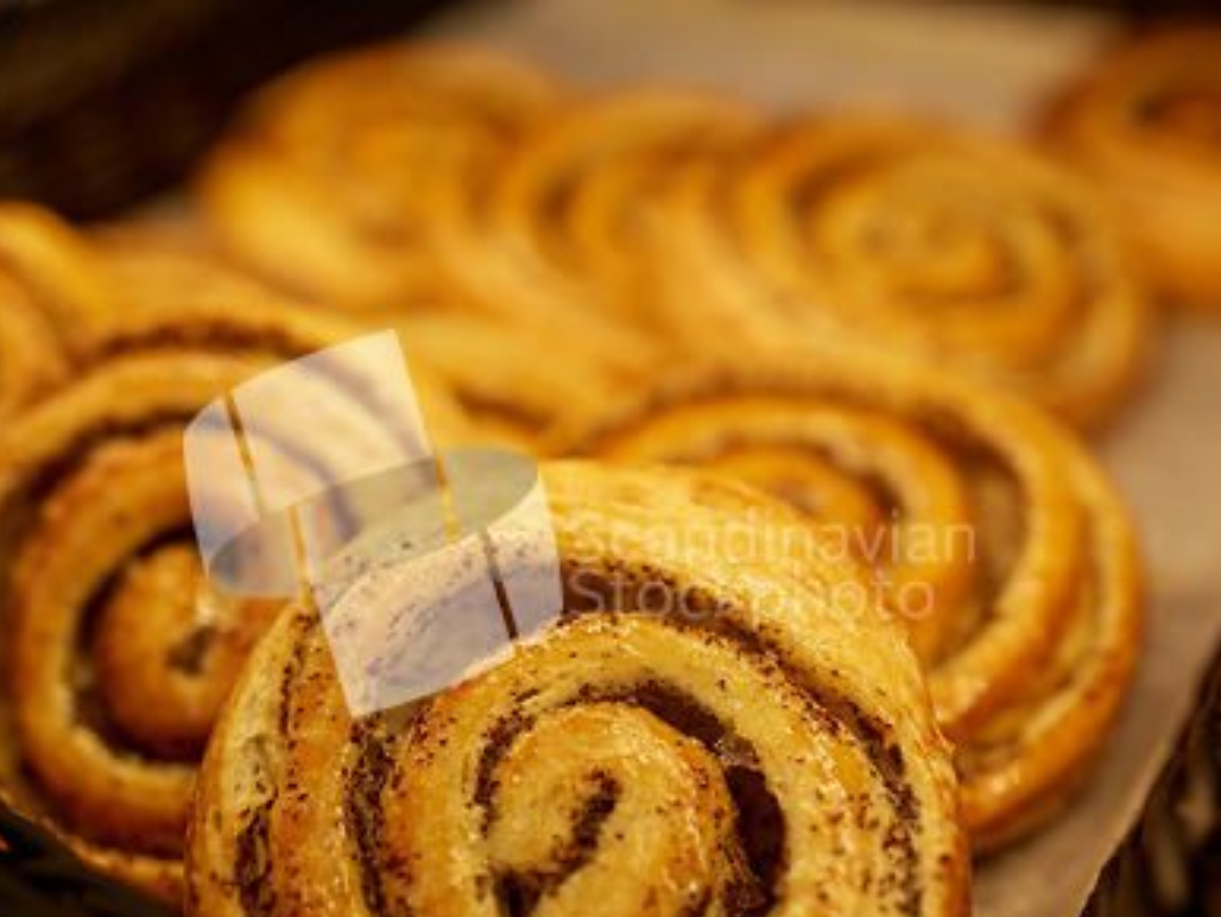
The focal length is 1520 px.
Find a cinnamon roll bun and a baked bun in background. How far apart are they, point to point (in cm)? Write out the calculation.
Cinnamon roll bun: at (86, 596), depth ≈ 25.0 cm
Baked bun in background: at (937, 545), depth ≈ 27.1 cm
Gap across the image ≈ 14.5 cm
Depth gap = 27.1 - 25.0 = 2.1 cm
Total distance = √(gap across the image² + depth gap²) = √(14.5² + 2.1²) = 14.7 cm
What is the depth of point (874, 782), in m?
0.20
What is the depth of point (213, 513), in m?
0.25
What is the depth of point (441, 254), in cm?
36.6
